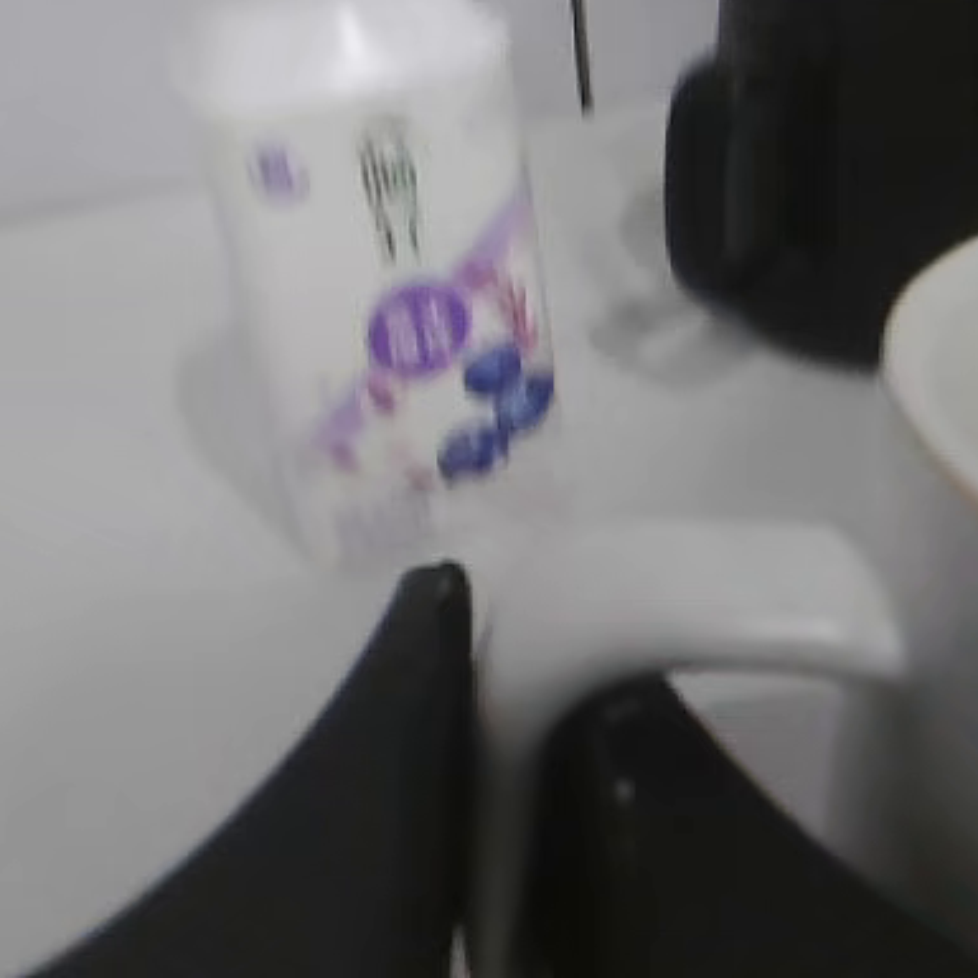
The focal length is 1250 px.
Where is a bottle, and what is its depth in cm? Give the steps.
Position in the image: (346, 82)
Edge pixels: (227, 232), (521, 162)
Size in pixels = sqrt((521 - 227)^2 + (232 - 162)^2) = 302 px
Physical size: about 5.2 cm
Depth = focal length * physical size / size in pixels = 1250 * 5.2 / 302 = 21.5 cm
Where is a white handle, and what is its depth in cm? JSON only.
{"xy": [610, 608], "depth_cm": 8.7}
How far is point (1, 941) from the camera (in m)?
0.18
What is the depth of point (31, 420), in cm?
29.9
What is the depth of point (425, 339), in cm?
22.0
